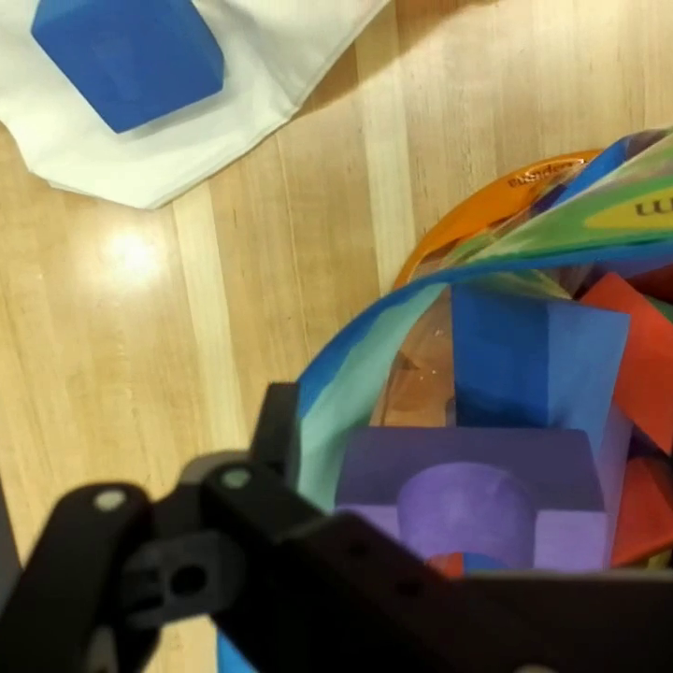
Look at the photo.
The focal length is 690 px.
Based on the photo, the length of the purple block near (487, 492) is estimated at eight centimetres.
